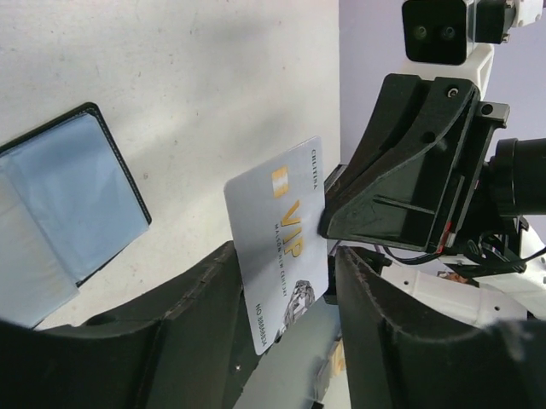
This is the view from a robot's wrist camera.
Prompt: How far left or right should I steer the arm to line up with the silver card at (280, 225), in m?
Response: 0.003 m to the left

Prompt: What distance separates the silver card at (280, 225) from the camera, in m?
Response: 0.150 m

